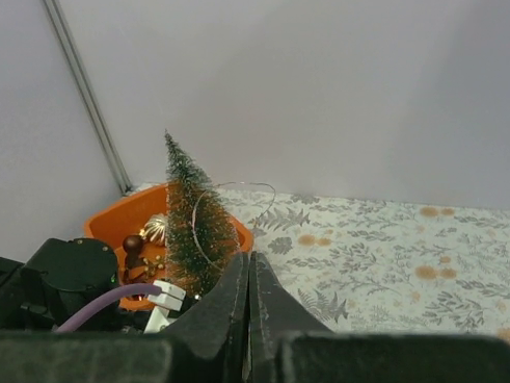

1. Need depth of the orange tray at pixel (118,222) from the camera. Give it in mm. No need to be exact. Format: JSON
{"answer_mm": 998}
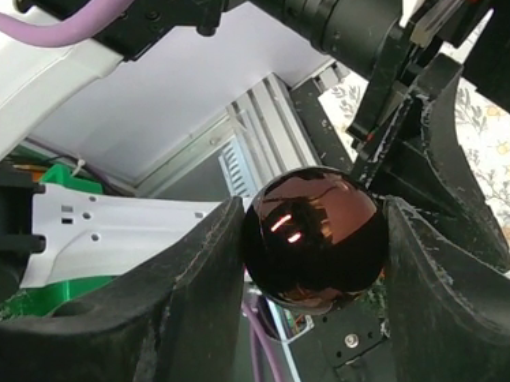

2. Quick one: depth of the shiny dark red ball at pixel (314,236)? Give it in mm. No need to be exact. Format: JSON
{"answer_mm": 123}
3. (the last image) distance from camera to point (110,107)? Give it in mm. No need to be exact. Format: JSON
{"answer_mm": 741}
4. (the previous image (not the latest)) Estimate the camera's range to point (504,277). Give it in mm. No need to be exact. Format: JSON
{"answer_mm": 743}
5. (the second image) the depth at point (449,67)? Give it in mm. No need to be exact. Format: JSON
{"answer_mm": 174}
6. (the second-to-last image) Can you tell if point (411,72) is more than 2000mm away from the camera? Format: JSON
{"answer": false}
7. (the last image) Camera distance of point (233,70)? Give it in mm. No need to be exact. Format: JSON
{"answer_mm": 756}
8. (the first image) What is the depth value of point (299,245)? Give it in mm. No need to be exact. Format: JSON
{"answer_mm": 917}
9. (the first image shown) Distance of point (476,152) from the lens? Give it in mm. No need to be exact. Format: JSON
{"answer_mm": 857}
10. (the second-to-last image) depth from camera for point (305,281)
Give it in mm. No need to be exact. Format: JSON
{"answer_mm": 821}
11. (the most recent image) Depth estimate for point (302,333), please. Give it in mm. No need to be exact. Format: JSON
{"answer_mm": 607}
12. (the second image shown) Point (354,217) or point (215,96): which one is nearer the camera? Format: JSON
{"answer": "point (354,217)"}
